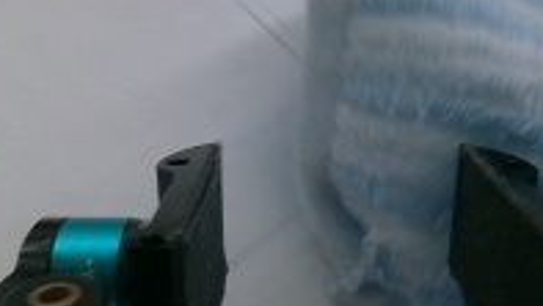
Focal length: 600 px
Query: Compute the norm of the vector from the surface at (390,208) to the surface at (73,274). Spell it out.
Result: three inches
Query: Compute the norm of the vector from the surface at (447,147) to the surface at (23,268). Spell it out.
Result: three inches
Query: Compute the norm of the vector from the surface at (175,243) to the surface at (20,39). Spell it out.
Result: five inches
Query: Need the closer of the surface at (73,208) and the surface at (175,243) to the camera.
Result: the surface at (175,243)
